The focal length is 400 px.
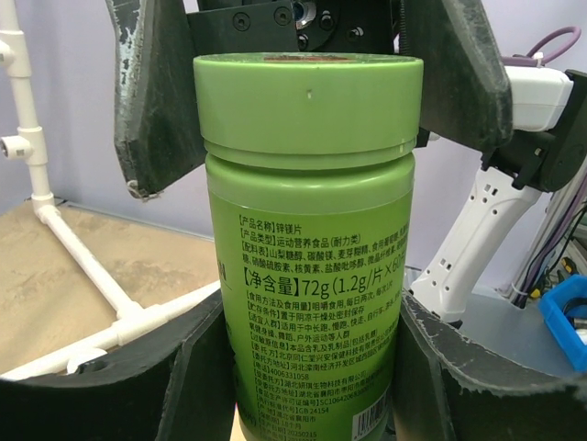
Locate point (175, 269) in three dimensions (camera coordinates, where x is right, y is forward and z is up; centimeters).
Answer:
(-20.7, 72.8, -8.7)

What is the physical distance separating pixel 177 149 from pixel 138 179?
0.016 meters

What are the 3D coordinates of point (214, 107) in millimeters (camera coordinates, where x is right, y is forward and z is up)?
(-14, 74, 21)

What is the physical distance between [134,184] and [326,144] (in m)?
0.041

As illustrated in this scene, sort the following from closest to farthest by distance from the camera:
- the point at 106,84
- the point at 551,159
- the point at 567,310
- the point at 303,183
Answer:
the point at 303,183
the point at 551,159
the point at 567,310
the point at 106,84

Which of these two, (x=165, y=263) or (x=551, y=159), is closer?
(x=551, y=159)

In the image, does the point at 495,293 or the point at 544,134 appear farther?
the point at 495,293

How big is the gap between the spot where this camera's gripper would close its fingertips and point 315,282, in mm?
69

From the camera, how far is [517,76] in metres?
0.327

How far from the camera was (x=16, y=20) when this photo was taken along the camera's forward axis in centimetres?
63.8

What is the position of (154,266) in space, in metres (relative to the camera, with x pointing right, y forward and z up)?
(-0.243, 0.726, -0.082)

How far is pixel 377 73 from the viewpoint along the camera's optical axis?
0.216ft

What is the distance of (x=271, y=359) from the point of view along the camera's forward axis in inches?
3.62

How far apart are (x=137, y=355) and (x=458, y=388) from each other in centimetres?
6.1

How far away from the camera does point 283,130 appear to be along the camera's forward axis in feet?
0.223

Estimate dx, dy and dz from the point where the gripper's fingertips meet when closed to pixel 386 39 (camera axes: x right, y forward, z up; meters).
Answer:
(0.031, 0.019, 0.103)

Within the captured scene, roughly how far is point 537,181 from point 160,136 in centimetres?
42.1

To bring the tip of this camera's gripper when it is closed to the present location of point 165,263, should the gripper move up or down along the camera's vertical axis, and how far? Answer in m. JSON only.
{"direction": "down", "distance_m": 0.052}

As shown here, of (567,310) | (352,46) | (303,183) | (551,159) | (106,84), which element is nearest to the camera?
(303,183)

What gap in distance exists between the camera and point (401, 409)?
10.6 cm

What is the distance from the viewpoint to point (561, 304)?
0.696m

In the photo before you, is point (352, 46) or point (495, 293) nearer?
point (352, 46)

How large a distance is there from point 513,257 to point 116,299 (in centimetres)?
71.8

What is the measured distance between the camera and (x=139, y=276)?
0.698m

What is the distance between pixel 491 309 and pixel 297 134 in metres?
0.803

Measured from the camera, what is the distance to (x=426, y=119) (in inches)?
4.67

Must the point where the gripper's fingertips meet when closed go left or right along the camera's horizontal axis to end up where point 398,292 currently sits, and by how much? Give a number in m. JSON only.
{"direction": "right", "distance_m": 0.017}
